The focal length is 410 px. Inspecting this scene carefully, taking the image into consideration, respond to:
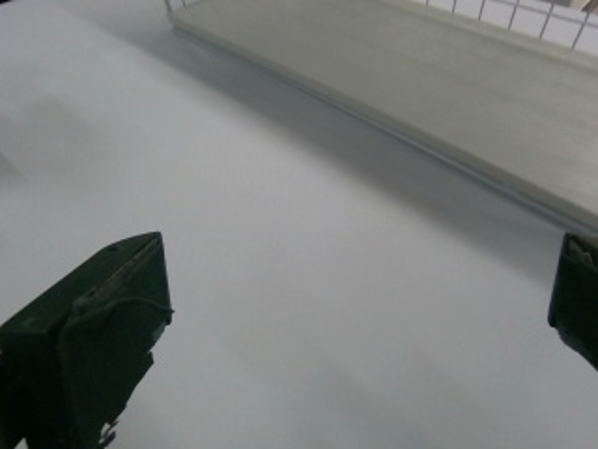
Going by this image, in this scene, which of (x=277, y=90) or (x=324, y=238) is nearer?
(x=324, y=238)

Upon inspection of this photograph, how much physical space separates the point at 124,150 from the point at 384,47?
204 mm

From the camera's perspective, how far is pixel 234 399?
0.17 meters

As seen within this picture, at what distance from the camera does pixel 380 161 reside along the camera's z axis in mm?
250

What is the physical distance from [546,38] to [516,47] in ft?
0.17

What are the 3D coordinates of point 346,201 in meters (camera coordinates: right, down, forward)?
(0.028, -0.013, 0.232)

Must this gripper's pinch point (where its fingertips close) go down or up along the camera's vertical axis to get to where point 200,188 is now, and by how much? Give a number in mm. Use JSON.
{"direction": "up", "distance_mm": 28}

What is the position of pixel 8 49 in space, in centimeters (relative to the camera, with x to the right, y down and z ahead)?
(-26.3, -15.9, 38.3)

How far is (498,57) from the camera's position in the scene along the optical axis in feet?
0.94

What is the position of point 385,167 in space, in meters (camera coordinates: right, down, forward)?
(0.053, -0.035, 0.246)

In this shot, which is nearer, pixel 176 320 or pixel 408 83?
pixel 176 320

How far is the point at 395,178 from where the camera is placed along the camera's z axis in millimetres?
240

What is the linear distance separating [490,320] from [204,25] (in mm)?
325

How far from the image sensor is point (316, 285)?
0.655ft

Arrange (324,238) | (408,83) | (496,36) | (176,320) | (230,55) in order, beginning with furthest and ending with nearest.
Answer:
(230,55)
(496,36)
(408,83)
(324,238)
(176,320)

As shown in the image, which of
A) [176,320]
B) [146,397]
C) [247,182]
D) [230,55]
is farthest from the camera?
[230,55]

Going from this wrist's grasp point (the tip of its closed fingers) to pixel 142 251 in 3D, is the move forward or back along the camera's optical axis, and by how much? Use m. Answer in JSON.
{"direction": "back", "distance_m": 0.029}

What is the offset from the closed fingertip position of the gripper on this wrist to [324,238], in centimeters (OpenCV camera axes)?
(-0.2, 0.1, 10.6)

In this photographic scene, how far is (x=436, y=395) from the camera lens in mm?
162

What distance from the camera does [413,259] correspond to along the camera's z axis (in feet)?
0.67

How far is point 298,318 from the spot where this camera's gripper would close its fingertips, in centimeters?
8.8

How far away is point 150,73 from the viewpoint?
0.34 m

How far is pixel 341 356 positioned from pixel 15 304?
16.5cm

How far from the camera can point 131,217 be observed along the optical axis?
24.0 centimetres

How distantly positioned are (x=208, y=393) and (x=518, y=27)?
0.37 m

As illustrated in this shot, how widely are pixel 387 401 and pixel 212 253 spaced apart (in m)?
0.11

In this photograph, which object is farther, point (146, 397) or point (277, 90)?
point (277, 90)
